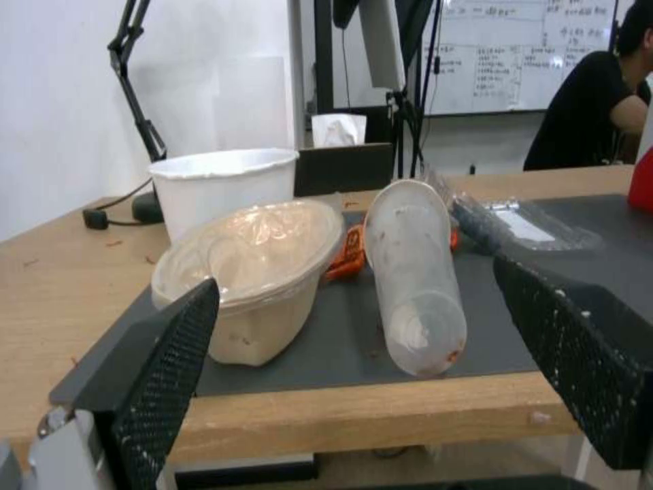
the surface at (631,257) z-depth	39.0 centimeters.
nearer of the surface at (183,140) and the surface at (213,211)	The surface at (213,211).
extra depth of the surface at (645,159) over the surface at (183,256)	25.6 centimeters.
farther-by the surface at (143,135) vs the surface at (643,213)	14.5 centimeters.
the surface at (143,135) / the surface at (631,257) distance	80.3 centimeters.
